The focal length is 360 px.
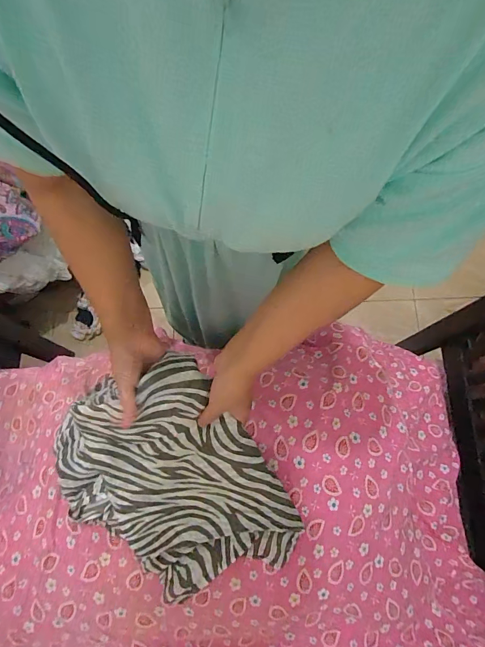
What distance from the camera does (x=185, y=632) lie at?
504 mm

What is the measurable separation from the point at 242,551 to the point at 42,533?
0.30 meters

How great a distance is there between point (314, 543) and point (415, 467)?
0.747 ft

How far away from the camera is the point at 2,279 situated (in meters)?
0.88

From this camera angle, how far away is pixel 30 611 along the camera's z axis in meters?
0.48

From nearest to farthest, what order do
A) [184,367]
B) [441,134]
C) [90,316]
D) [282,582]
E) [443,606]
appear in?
[441,134] → [184,367] → [282,582] → [443,606] → [90,316]

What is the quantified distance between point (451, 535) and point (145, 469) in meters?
0.53

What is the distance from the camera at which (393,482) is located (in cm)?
55.8

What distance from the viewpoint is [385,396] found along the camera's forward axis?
60.5 cm

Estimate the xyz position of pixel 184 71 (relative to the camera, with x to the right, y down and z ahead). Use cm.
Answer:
(-2.8, -12.2, 18.4)

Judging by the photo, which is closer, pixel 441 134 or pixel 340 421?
pixel 441 134

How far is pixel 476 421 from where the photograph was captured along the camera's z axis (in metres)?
0.81

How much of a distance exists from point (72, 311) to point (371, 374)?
3.223ft

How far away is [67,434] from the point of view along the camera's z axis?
52.8 centimetres

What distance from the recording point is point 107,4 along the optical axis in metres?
0.16

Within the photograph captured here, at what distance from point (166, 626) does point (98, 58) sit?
25.84 inches

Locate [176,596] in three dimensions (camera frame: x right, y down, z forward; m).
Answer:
(-0.091, 0.377, 0.472)

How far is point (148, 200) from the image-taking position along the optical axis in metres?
0.27

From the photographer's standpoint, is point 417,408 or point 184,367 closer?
point 184,367

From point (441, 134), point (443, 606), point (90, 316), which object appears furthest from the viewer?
point (90, 316)

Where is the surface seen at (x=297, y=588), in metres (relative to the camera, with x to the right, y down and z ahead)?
(0.077, 0.373, 0.487)

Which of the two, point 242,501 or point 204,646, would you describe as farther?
point 204,646

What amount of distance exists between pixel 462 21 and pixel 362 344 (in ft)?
1.76
